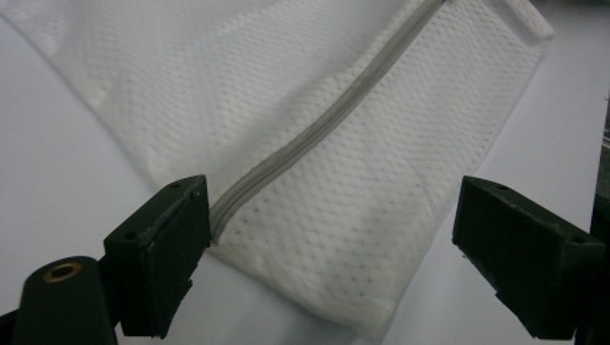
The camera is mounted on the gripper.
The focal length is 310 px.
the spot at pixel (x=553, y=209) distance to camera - 172 millimeters
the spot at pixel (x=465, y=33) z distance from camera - 244 millimeters
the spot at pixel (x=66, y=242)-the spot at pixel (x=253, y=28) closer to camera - the spot at pixel (x=66, y=242)
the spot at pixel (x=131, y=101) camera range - 191 millimeters
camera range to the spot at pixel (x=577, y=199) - 176 millimeters
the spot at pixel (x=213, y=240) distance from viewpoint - 150 millimeters
